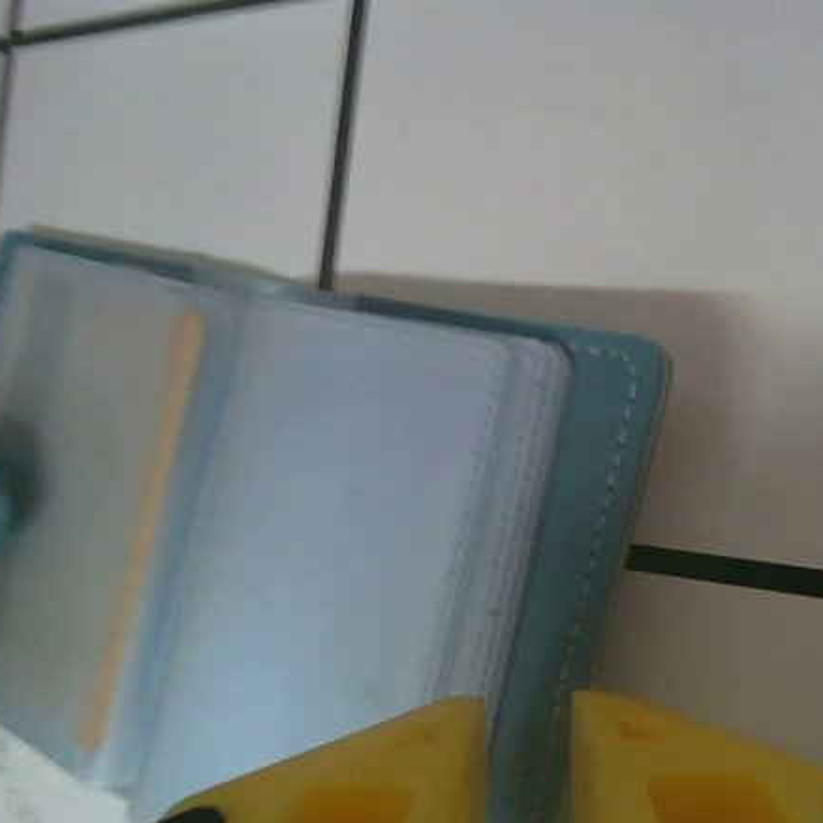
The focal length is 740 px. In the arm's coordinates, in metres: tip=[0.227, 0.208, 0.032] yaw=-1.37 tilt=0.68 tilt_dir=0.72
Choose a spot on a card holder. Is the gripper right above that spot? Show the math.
Card holder: at (292, 545)
Spot straight below the gripper: (556, 716)
Offset right in the image ≈ -0.043 m
Offset up in the image ≈ 0.024 m
Image right, in the arm's axes = (cos(yaw), sin(yaw)) = (cos(-1.37), sin(-1.37)) = (0.199, -0.980)
Image up, in the arm's axes = (-sin(yaw), cos(yaw)) = (0.980, 0.199)
Move = offset right · image right + offset up · image up = -0.043 · (0.199, -0.980) + 0.024 · (0.980, 0.199) = (0.015, 0.047) m
Target = tip + move = (0.227, 0.208) + (0.015, 0.047) = (0.242, 0.255) m
Distance to move = √(0.015² + 0.047²) = 0.049 m
Lined up (within 0.02 m)? 0.049 ≥ 0.02, so no
